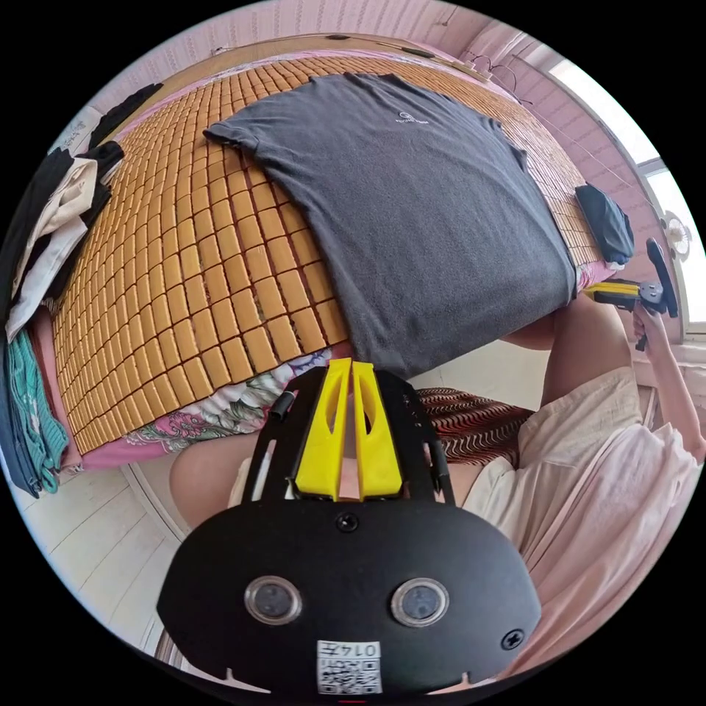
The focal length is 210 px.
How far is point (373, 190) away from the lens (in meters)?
0.222

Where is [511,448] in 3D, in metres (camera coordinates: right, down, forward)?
(0.307, 0.174, 0.316)

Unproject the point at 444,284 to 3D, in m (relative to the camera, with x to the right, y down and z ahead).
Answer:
(0.114, -0.095, 0.239)

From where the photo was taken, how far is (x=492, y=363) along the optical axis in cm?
96.5

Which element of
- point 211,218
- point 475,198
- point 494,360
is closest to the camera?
point 211,218

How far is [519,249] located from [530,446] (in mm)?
340

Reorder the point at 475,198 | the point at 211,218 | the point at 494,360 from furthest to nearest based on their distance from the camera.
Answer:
1. the point at 494,360
2. the point at 475,198
3. the point at 211,218

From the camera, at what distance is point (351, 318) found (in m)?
0.223

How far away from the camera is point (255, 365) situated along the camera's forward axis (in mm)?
212

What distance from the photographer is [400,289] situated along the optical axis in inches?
9.10

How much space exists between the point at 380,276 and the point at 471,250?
15.0 cm

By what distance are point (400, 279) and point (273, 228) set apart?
169 millimetres

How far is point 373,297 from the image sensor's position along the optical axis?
22.7 centimetres

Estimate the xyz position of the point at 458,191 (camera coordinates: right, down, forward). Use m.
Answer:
(0.164, -0.267, 0.239)

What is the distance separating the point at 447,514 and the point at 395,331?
0.206 meters

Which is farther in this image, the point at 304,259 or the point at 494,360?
the point at 494,360

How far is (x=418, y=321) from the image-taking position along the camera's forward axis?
0.240m

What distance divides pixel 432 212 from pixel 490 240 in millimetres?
104

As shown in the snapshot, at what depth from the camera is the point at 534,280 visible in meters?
0.271

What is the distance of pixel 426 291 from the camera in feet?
0.775

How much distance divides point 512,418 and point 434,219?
18.87 inches

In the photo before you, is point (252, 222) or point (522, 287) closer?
point (252, 222)
